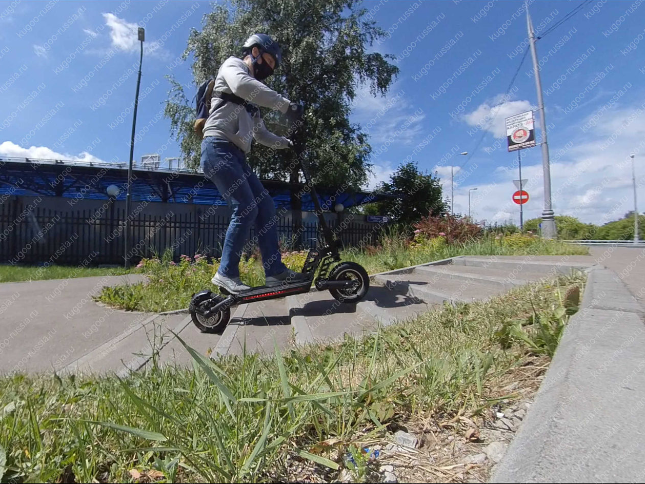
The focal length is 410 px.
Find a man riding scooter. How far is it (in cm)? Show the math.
Position in the image: (232, 157)
Edge pixels: (245, 43), (247, 289)
Apparent size = √((247 − 245)² + (289 − 43)²) = 246 px
Real size ≈ 160.6 cm
Depth = focal length × real size ÷ apparent size = 410 × 160.6 ÷ 246 = 267.7 cm
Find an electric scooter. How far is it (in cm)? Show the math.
Position in the image: (315, 268)
Edge pixels: (192, 320), (339, 256)
Apparent size = √((339 − 192)² + (320 − 256)²) = 160 px
Real size ≈ 113.1 cm
Depth = focal length × real size ÷ apparent size = 410 × 113.1 ÷ 160 = 289.8 cm
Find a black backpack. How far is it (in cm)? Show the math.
Position in the image: (207, 103)
Edge pixels: (196, 109), (240, 97)
Apparent size = √((240 − 196)² + (109 − 97)²) = 46 px
Real size ≈ 31.8 cm
Depth = focal length × real size ÷ apparent size = 410 × 31.8 ÷ 46 = 283.4 cm
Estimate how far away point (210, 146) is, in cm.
267.4
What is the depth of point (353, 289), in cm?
296.6
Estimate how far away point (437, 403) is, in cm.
141.6
